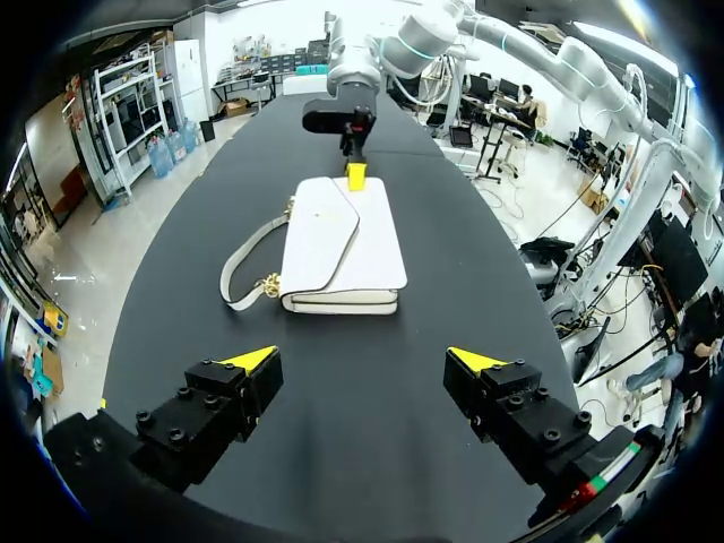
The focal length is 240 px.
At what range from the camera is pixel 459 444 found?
0.187 meters

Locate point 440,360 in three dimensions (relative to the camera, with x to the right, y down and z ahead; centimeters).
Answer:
(9.0, 10.4, 25.0)

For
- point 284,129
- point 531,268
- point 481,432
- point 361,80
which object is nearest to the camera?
point 481,432

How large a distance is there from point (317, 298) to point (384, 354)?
96mm

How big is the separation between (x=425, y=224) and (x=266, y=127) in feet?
2.422

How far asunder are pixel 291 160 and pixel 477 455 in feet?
2.188

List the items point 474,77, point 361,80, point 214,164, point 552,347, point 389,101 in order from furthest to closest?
point 474,77 → point 389,101 → point 214,164 → point 361,80 → point 552,347

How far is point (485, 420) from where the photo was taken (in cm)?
6.7

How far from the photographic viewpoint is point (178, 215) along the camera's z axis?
395mm

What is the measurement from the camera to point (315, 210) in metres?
0.311

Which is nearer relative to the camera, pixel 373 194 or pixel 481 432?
pixel 481 432

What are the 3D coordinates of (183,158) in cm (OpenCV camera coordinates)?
(-254.1, -157.7, 244.5)

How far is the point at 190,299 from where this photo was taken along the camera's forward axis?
277mm

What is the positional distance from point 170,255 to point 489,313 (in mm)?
524

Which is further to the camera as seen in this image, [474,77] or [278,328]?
[474,77]

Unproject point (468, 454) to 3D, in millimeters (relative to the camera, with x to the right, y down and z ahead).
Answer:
(113, 196, 178)

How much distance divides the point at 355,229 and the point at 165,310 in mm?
302

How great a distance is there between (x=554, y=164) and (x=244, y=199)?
16.803 feet

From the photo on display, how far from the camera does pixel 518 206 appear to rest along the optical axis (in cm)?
191.1

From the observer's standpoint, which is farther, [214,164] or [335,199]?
[214,164]

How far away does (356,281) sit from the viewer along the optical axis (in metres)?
0.247

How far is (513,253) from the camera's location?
0.368 metres

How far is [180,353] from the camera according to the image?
0.226 meters
